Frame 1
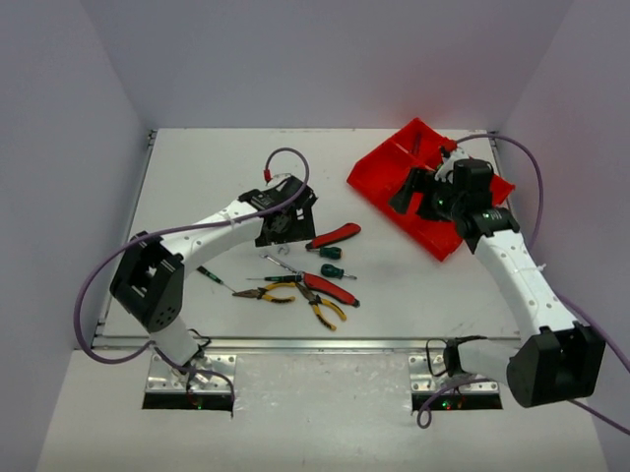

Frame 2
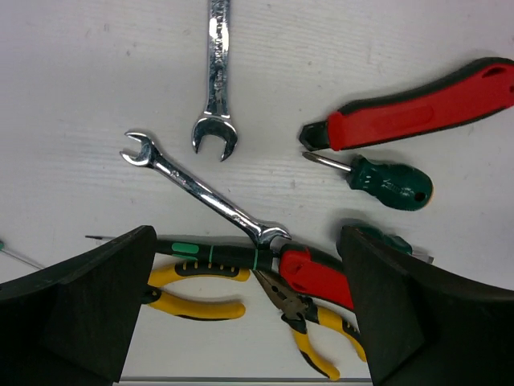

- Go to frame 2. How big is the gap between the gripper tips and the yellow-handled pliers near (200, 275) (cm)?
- 11 centimetres.
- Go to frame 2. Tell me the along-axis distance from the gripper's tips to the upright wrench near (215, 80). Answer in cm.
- 11 centimetres.
